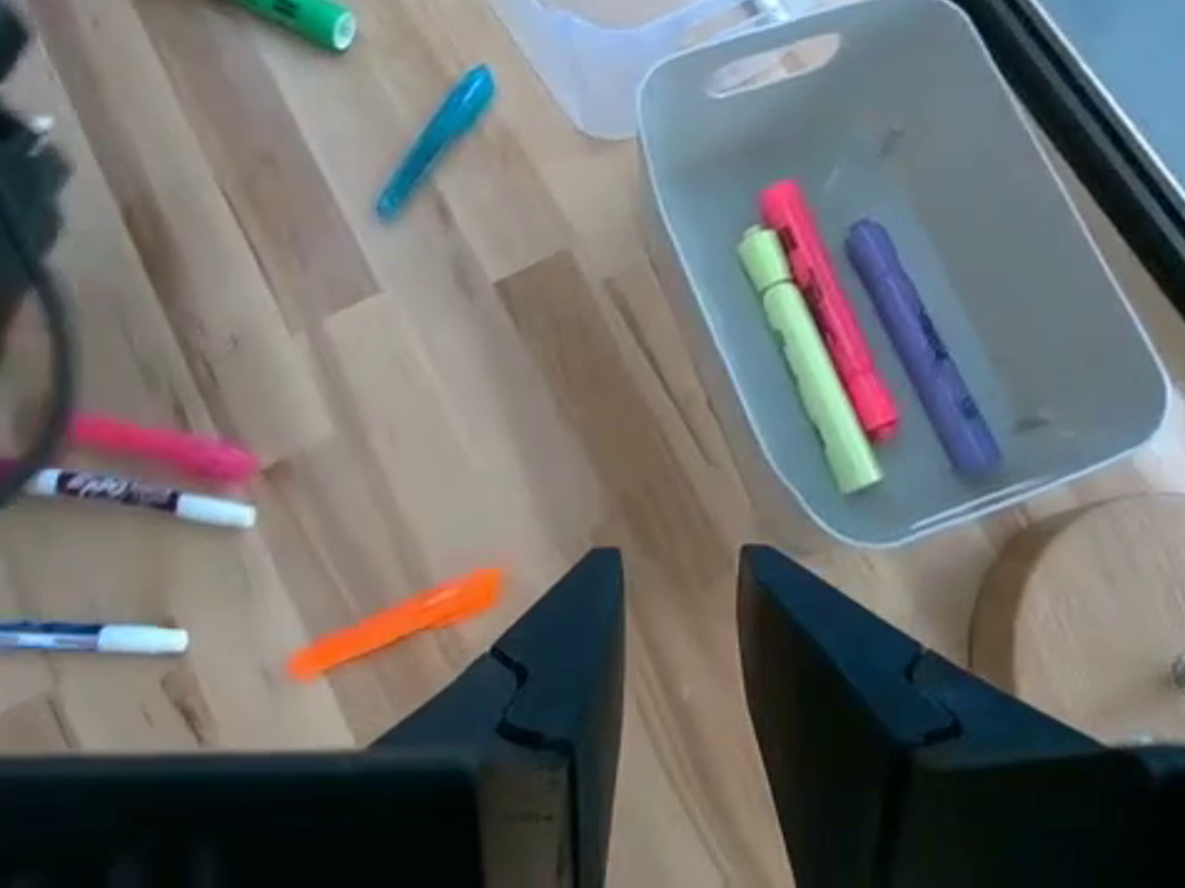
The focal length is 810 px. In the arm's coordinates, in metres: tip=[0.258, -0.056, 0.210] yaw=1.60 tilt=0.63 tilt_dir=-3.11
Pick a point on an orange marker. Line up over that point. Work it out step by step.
Orange marker: pixel (465, 597)
Spot straight below the gripper: (635, 639)
Gap right in the picture ≈ -0.068 m
Gap up in the picture ≈ 0.016 m
Picture right, in the arm's axes = (cos(yaw), sin(yaw)) = (cos(1.60), sin(1.60)) = (-0.029, 1.000)
Picture up, in the arm's axes = (-sin(yaw), cos(yaw)) = (-1.000, -0.029)
Move = gap right × picture right + gap up × picture up = -0.068 × (-0.029, 1.000) + 0.016 × (-1.000, -0.029) = (-0.014, -0.068) m
Target = tip + move = (0.258, -0.056) + (-0.014, -0.068) = (0.244, -0.124) m
Length of the move = √((-0.014)² + (-0.068)²) = 0.069 m
Already lined up (within 0.02 m)? 0.069 ≥ 0.02, so no
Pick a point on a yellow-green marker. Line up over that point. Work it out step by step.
Yellow-green marker: pixel (849, 452)
Spot straight below the gripper: (635, 639)
Gap right in the picture ≈ 0.086 m
Gap up in the picture ≈ 0.074 m
Picture right, in the arm's axes = (cos(yaw), sin(yaw)) = (cos(1.60), sin(1.60)) = (-0.029, 1.000)
Picture up, in the arm's axes = (-sin(yaw), cos(yaw)) = (-1.000, -0.029)
Move = gap right × picture right + gap up × picture up = 0.086 × (-0.029, 1.000) + 0.074 × (-1.000, -0.029) = (-0.076, 0.084) m
Target = tip + move = (0.258, -0.056) + (-0.076, 0.084) = (0.182, 0.028) m
Length of the move = √((-0.076)² + 0.084²) = 0.113 m
Already lined up (within 0.02 m)? 0.113 ≥ 0.02, so no
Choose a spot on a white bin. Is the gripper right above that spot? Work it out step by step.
White bin: pixel (899, 135)
Spot straight below the gripper: (635, 639)
Gap right in the picture ≈ 0.118 m
Gap up in the picture ≈ 0.219 m
Picture right, in the arm's axes = (cos(yaw), sin(yaw)) = (cos(1.60), sin(1.60)) = (-0.029, 1.000)
Picture up, in the arm's axes = (-sin(yaw), cos(yaw)) = (-1.000, -0.029)
Move = gap right × picture right + gap up × picture up = 0.118 × (-0.029, 1.000) + 0.219 × (-1.000, -0.029) = (-0.222, 0.112) m
Target = tip + move = (0.258, -0.056) + (-0.222, 0.112) = (0.036, 0.056) m
Length of the move = √((-0.222)² + 0.112²) = 0.249 m
Lined up (within 0.02 m)? 0.249 ≥ 0.02, so no
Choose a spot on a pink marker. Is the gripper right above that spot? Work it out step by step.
Pink marker: pixel (210, 460)
Spot straight below the gripper: (635, 639)
Gap right in the picture ≈ -0.172 m
Gap up in the picture ≈ 0.070 m
Picture right, in the arm's axes = (cos(yaw), sin(yaw)) = (cos(1.60), sin(1.60)) = (-0.029, 1.000)
Picture up, in the arm's axes = (-sin(yaw), cos(yaw)) = (-1.000, -0.029)
Move = gap right × picture right + gap up × picture up = -0.172 × (-0.029, 1.000) + 0.070 × (-1.000, -0.029) = (-0.065, -0.174) m
Target = tip + move = (0.258, -0.056) + (-0.065, -0.174) = (0.193, -0.230) m
Length of the move = √((-0.065)² + (-0.174)²) = 0.186 m
Lined up (within 0.02 m)? 0.186 ≥ 0.02, so no
